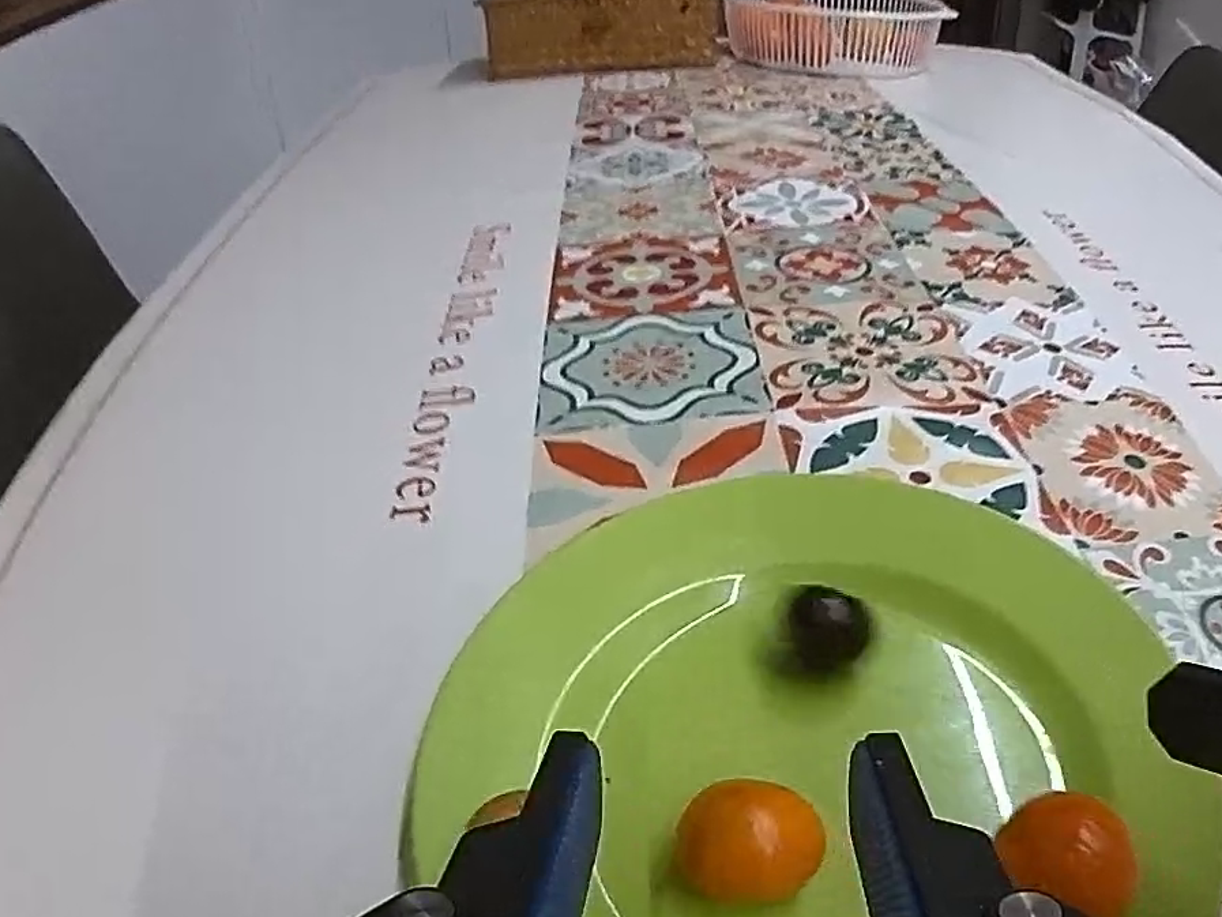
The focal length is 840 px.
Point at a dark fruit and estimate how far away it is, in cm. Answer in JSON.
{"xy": [828, 628], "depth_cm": 23.6}
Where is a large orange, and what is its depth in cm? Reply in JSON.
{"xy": [1071, 850], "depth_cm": 16.7}
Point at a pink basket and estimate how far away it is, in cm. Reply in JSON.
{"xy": [790, 26], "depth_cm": 74.6}
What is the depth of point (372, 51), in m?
1.487
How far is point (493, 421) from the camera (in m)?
0.346
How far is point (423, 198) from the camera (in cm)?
53.9
